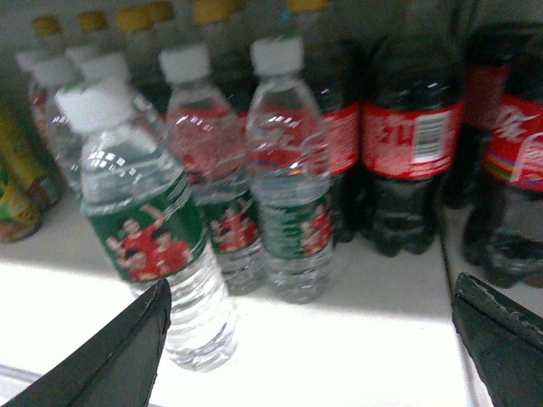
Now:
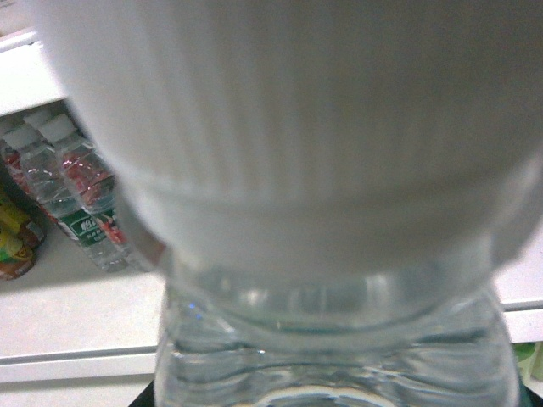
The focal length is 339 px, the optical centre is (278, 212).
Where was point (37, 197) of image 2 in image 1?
[57, 156]
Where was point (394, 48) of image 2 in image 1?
out of view
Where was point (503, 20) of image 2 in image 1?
out of view
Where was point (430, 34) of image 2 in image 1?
out of view
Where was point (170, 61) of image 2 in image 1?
out of view
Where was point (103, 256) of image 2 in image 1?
hidden
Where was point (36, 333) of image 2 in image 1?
[13, 328]
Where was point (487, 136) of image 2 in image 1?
out of view
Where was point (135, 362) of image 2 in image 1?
out of view
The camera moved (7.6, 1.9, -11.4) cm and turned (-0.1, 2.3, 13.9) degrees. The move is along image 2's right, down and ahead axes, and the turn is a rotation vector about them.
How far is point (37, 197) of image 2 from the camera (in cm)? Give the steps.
In image 1: (57, 156)
Lens distortion: small
With the camera's turn undone = (57, 156) rotated by (0.1, -2.3, -13.9) degrees = (30, 212)
Disparity in y = 212 - 197 = 15 px
Pixels from centre = 212 - 212 = 0 px
Depth = (focal length × move down - pixels from centre × move ahead) / disparity = (339 × 1.9 - 0 × (-11.4)) / 15 = (644.1 - 0) / 15 = 644.1 / 15 = 42.9 cm
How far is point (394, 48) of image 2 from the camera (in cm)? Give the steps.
In image 1: out of view, so can't triangulate
Depth by eye ≈ 15.3 cm
